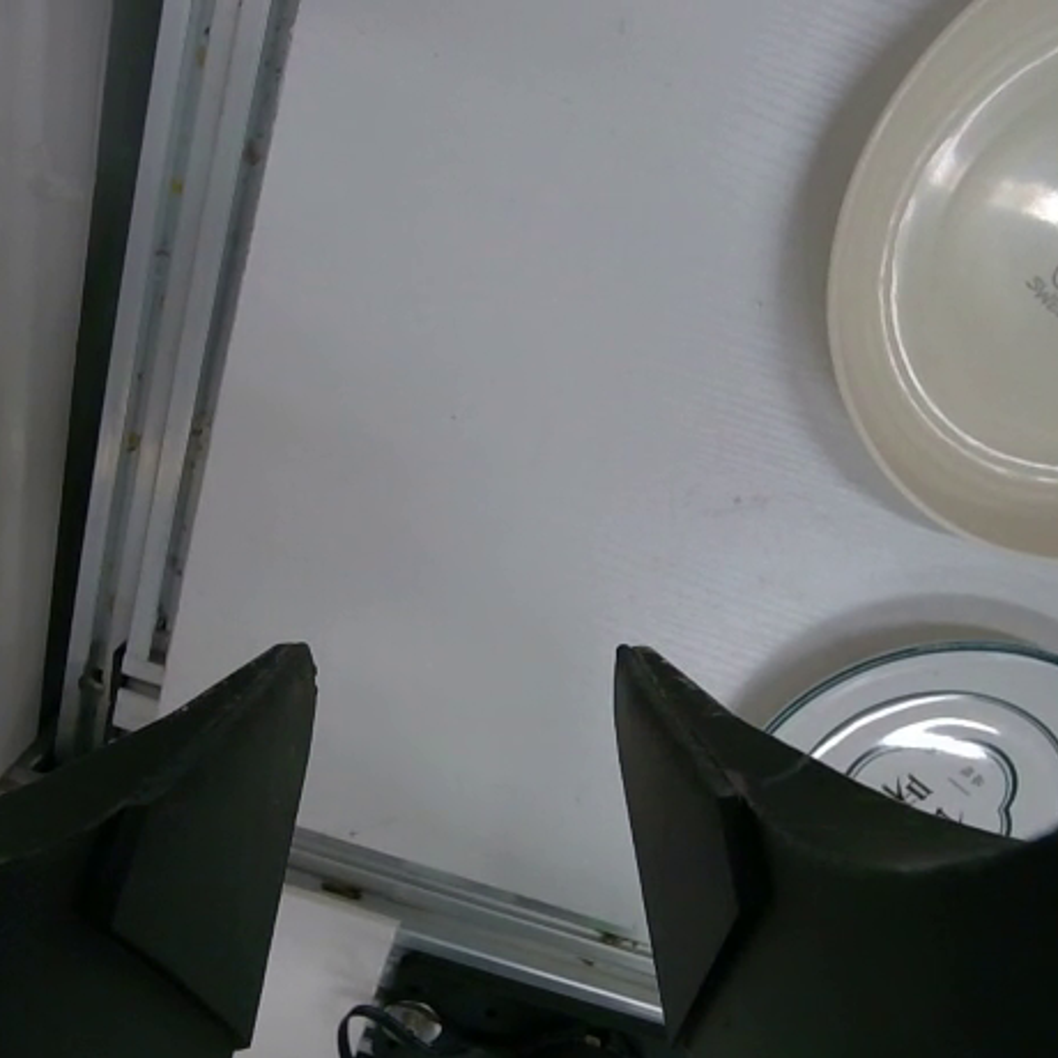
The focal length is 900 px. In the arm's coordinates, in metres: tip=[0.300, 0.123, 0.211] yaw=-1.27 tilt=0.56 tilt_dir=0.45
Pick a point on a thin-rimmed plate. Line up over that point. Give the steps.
Thin-rimmed plate: pixel (971, 723)
Spot straight below the gripper: (525, 435)
Offset right in the image: about 0.179 m
Offset up in the image: about -0.113 m
Image right, in the arm's axes = (cos(yaw), sin(yaw)) = (cos(-1.27), sin(-1.27)) = (0.296, -0.955)
Image up, in the arm's axes = (-sin(yaw), cos(yaw)) = (0.955, 0.296)
Move = offset right * image right + offset up * image up = 0.179 * (0.296, -0.955) + (-0.113) * (0.955, 0.296) = (-0.055, -0.204) m
New position = tip + move = (0.300, 0.123) + (-0.055, -0.204) = (0.245, -0.081) m
Distance to move = sqrt((-0.055)^2 + (-0.204)^2) = 0.211 m
Lined up before moving (within 0.02 m)? 0.211 >= 0.02, so no
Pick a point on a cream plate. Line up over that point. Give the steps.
Cream plate: pixel (1038, 277)
Spot straight below the gripper: (525, 435)
Offset right in the image: about 0.166 m
Offset up in the image: about 0.057 m
Image right, in the arm's axes = (cos(yaw), sin(yaw)) = (cos(-1.27), sin(-1.27)) = (0.296, -0.955)
Image up, in the arm's axes = (-sin(yaw), cos(yaw)) = (0.955, 0.296)
Move = offset right * image right + offset up * image up = 0.166 * (0.296, -0.955) + 0.057 * (0.955, 0.296) = (0.104, -0.142) m
New position = tip + move = (0.300, 0.123) + (0.104, -0.142) = (0.404, -0.019) m
Distance to move = sqrt(0.104^2 + (-0.142)^2) = 0.176 m
Lined up before moving (within 0.02 m)? 0.176 >= 0.02, so no
